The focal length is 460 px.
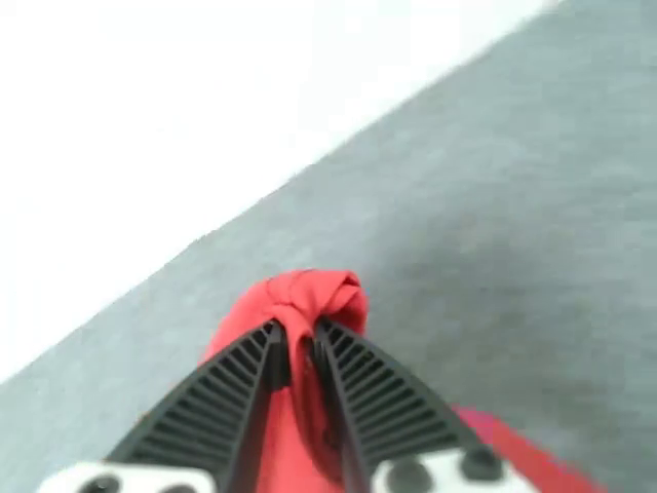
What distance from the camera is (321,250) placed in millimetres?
397

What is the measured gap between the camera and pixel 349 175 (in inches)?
16.64

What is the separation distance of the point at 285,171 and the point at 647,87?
30.7 cm

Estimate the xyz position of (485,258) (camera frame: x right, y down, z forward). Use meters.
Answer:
(0.115, 0.008, 0.336)

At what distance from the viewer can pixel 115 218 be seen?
44.3cm

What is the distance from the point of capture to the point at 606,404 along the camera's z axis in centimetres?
26.8

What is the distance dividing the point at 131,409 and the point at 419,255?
27.9 centimetres

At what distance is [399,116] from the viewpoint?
0.430m

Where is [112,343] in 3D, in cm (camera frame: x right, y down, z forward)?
(-20.6, 9.3, 44.8)

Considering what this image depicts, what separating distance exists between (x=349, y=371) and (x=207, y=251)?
371 mm

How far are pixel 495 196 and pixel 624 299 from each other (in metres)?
0.112

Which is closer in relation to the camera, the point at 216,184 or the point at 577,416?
the point at 577,416

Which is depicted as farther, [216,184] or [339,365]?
[216,184]

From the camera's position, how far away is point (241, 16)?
1.181 feet

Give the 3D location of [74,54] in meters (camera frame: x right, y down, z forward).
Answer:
(-0.185, -0.141, 0.341)

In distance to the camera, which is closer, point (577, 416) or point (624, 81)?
point (577, 416)

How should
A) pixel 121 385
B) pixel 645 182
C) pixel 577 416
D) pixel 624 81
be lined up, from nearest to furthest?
pixel 577 416, pixel 645 182, pixel 624 81, pixel 121 385

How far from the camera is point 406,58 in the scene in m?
0.434

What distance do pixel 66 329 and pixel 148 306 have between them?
0.112 metres

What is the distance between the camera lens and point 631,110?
341 millimetres

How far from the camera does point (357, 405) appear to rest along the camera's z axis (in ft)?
0.302

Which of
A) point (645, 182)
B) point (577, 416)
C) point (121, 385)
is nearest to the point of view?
point (577, 416)

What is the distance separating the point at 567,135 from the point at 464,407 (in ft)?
0.711
